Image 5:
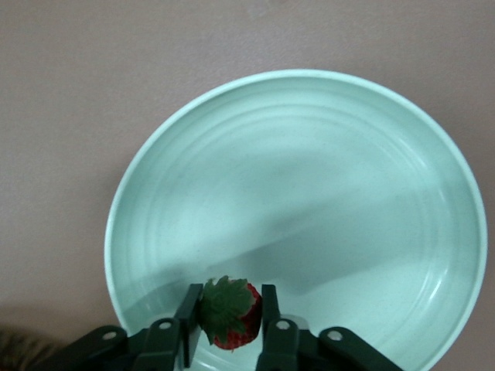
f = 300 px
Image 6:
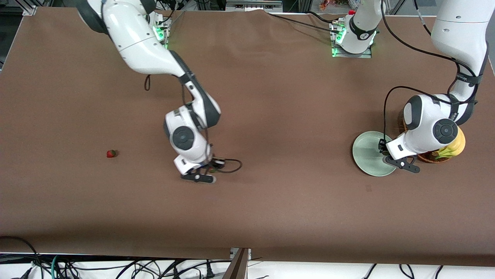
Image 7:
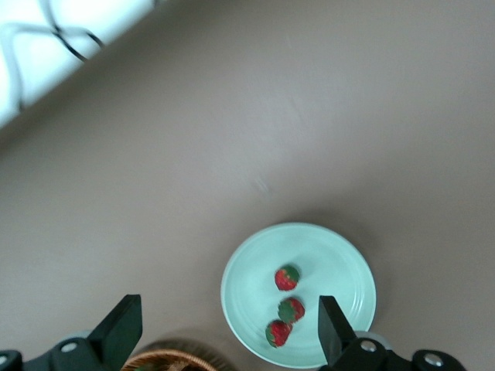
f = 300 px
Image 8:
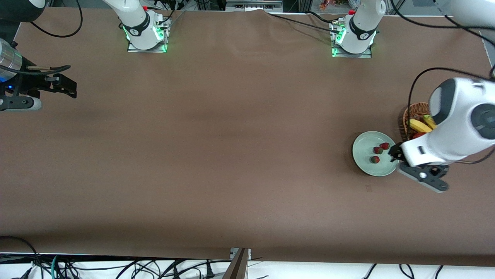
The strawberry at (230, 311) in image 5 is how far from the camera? 134 mm.
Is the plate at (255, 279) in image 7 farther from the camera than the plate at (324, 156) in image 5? Yes.
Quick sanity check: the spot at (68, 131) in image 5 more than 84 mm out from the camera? Yes.
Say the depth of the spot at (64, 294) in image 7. 462 mm.
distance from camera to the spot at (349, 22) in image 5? 154 mm.
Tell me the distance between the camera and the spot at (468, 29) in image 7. 349 mm.
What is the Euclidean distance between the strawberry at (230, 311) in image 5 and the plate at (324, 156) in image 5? 92 mm.
